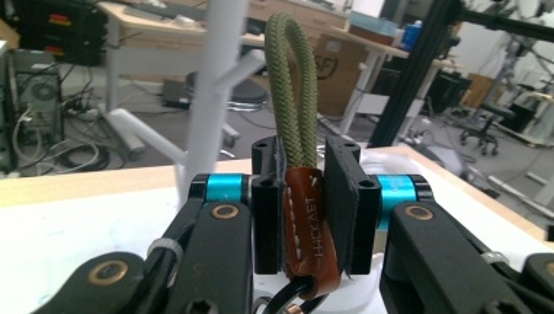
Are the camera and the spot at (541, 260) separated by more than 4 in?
no

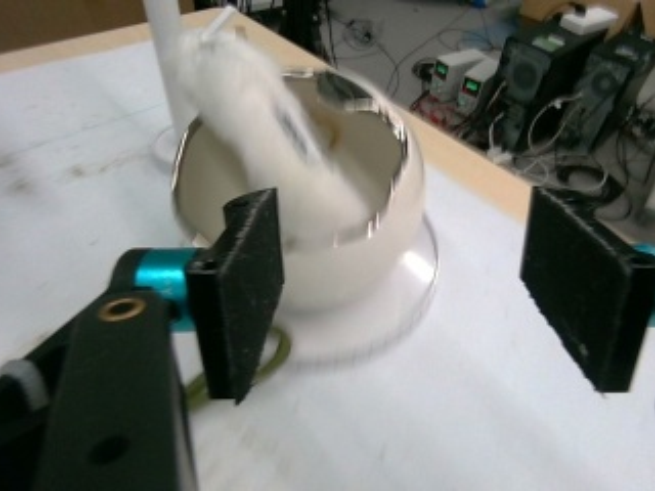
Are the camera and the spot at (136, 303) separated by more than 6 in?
no

